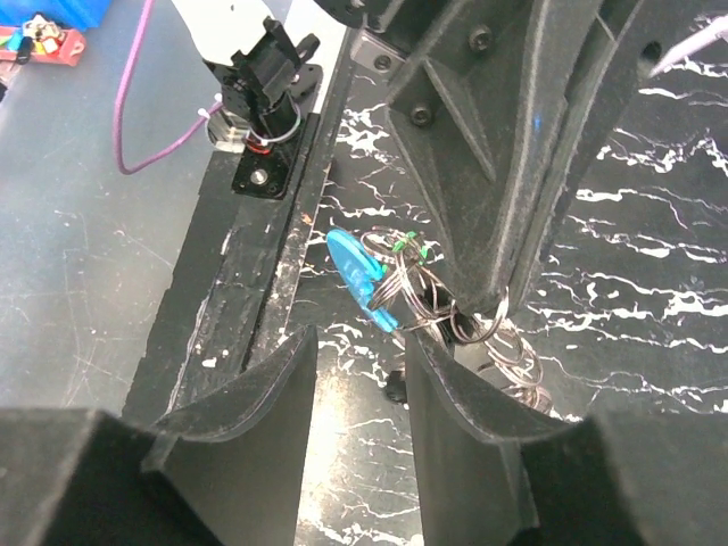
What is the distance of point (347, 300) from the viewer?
48.1 centimetres

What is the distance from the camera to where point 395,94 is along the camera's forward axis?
5.86 inches

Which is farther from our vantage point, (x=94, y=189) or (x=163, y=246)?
(x=94, y=189)

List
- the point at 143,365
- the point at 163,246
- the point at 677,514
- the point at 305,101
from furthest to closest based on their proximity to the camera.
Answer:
1. the point at 305,101
2. the point at 163,246
3. the point at 143,365
4. the point at 677,514

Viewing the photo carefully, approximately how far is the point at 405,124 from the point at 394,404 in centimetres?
33.8

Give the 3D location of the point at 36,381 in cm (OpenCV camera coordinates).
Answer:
(-37.7, 12.0, 50.8)

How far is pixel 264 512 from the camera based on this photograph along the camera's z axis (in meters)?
0.073

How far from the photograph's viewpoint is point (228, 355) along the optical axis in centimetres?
48.6

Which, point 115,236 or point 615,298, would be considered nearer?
point 615,298

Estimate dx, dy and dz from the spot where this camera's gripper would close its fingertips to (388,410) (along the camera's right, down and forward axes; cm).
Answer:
(2.5, 11.1, 29.0)

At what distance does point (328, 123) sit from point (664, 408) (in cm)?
47.6

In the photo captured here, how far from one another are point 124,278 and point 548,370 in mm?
487

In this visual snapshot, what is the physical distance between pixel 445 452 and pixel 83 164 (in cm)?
68.4

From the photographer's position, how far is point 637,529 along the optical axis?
3.0 cm

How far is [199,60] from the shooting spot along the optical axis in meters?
0.630

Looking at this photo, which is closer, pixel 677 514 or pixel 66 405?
pixel 677 514

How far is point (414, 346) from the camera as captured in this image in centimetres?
12.7

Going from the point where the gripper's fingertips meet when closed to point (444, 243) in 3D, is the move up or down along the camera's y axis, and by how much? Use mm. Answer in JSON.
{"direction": "up", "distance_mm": 30}

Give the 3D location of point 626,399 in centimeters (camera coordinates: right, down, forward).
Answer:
(24.3, 11.4, 41.0)

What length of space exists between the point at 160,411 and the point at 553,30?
0.495 m

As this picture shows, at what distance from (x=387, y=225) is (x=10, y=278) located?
483mm

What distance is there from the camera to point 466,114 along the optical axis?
133 mm

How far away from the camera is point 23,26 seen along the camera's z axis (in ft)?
2.182

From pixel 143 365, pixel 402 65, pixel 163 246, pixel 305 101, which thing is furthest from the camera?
pixel 305 101

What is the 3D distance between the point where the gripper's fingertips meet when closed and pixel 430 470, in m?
0.062

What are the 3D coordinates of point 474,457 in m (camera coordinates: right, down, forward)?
(0.014, 0.023, 0.057)

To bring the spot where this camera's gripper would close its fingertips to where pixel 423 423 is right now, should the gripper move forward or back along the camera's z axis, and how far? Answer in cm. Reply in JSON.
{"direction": "back", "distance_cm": 4.5}
